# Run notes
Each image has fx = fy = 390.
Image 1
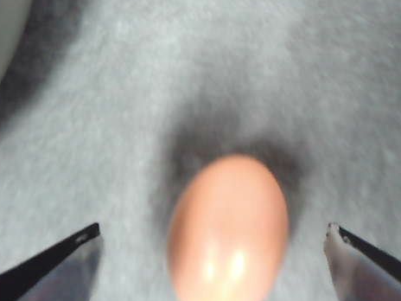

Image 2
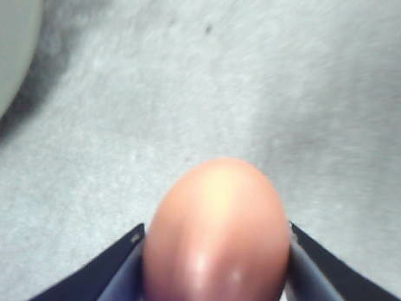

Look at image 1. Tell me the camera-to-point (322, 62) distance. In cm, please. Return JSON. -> {"estimate_cm": 16.3}
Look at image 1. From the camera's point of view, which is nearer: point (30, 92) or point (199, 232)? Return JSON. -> {"estimate": "point (199, 232)"}
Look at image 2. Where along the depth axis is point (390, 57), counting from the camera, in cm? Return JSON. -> {"estimate_cm": 23.9}
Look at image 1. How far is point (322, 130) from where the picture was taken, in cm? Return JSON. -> {"estimate_cm": 16.2}
